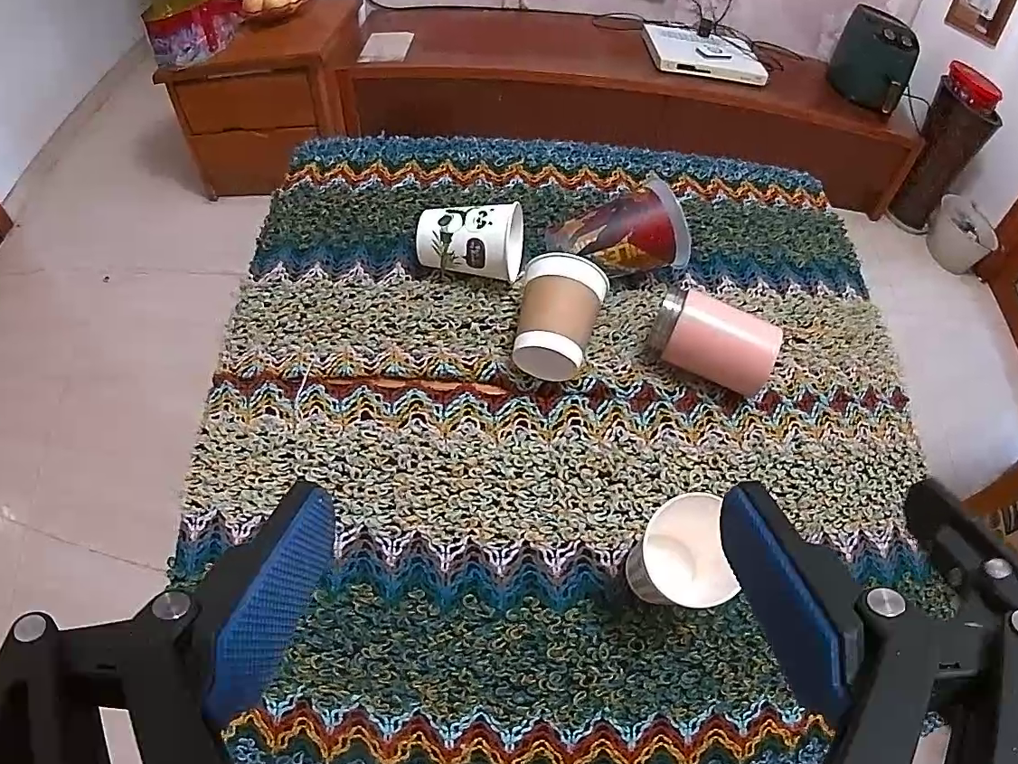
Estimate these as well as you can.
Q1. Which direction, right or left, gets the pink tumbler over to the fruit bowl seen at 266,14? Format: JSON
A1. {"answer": "left"}

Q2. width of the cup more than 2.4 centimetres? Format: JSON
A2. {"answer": true}

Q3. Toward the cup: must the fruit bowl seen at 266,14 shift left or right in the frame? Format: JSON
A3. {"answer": "right"}

